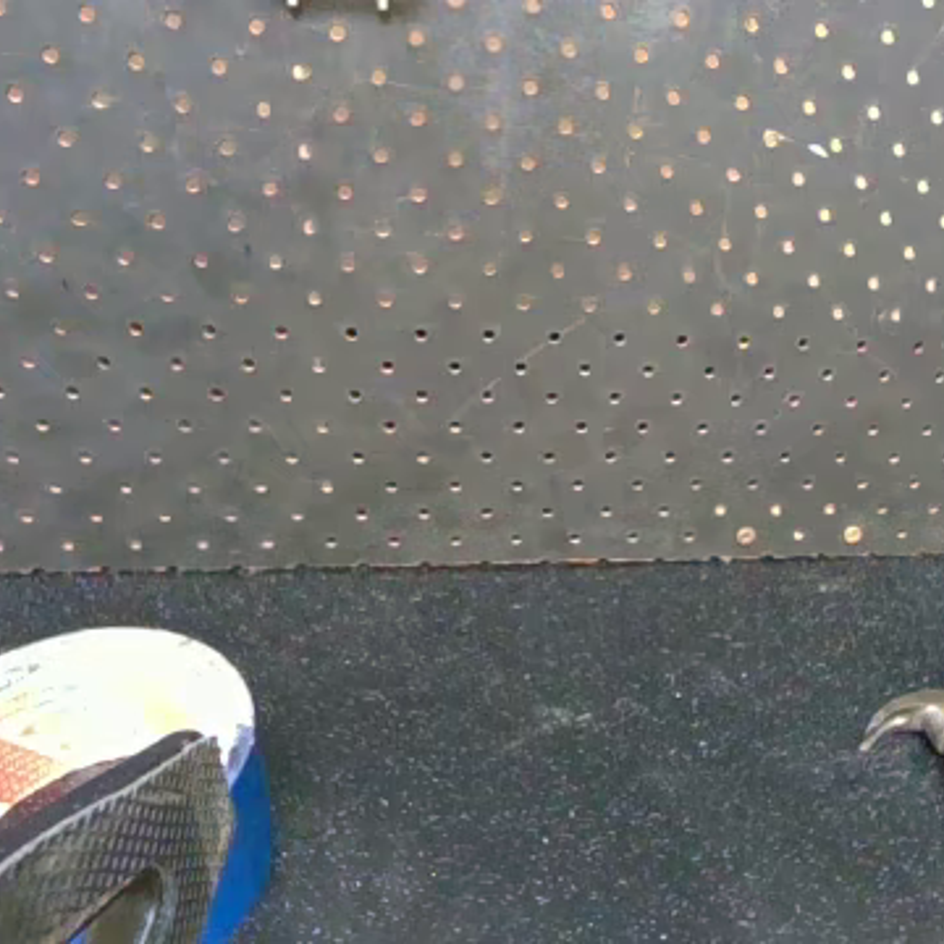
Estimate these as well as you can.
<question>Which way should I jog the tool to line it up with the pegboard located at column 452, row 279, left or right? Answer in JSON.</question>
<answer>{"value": "left"}</answer>
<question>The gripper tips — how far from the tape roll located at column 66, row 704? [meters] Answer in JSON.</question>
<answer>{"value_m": 0.23}</answer>
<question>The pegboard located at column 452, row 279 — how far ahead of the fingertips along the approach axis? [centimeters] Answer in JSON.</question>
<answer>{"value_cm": 24}</answer>
